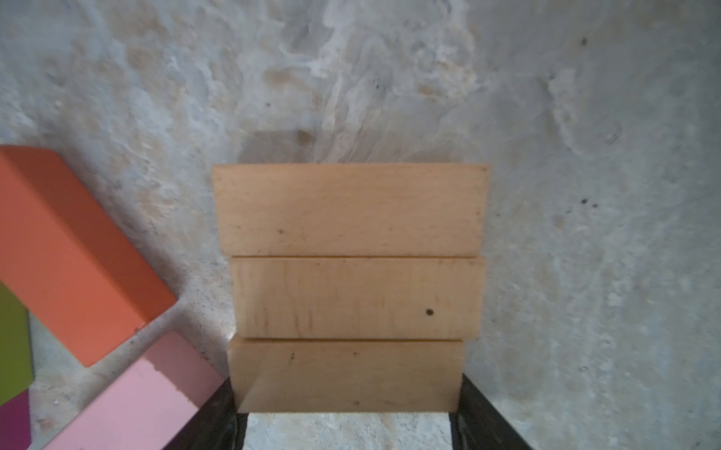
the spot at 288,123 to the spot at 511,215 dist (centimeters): 8
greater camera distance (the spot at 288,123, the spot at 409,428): spot at 409,428
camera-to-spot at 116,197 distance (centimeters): 8
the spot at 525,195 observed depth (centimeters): 8
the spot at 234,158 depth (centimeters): 8
